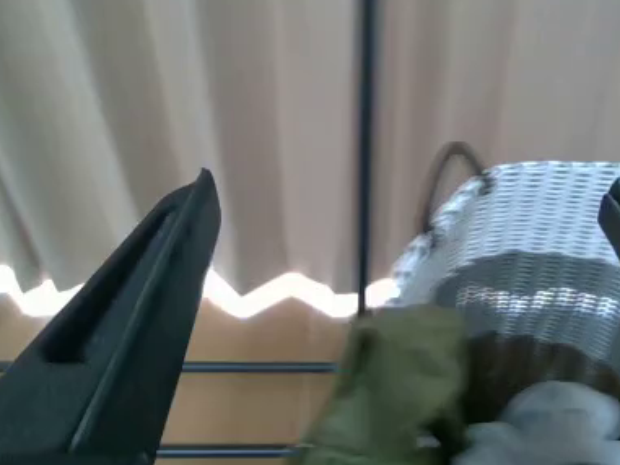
From where this photo was taken, how far away is the point at (505, 155)?
[a] 131.3 cm
[b] 90.4 cm
[c] 62.3 cm
[d] 190.5 cm

b

Where along the depth axis is the point at (213, 145), counting from the camera?
[a] 28.2 cm
[b] 50.7 cm
[c] 91.1 cm

c

What is the depth value of the point at (407, 410)?
[a] 8.2 cm
[b] 17.1 cm
[c] 35.7 cm

c

Looking at this photo, what's the depth of the point at (484, 70)?
[a] 43.9 cm
[b] 81.6 cm
[c] 12.7 cm
[d] 23.6 cm

b

How much distance separates the camera from the point at (489, 155)?
[a] 198.0 cm
[b] 90.7 cm

b

Please compute the straight-line distance between the point at (467, 134) and the point at (505, 155).
[a] 8.4 cm
[b] 12.3 cm

a

Let me know the depth of the point at (570, 280).
[a] 74.8 cm
[b] 145.2 cm
[c] 38.5 cm

a

Can you tell if the point at (467, 134) is more than 60 cm away from the camera?
[a] Yes
[b] No

a

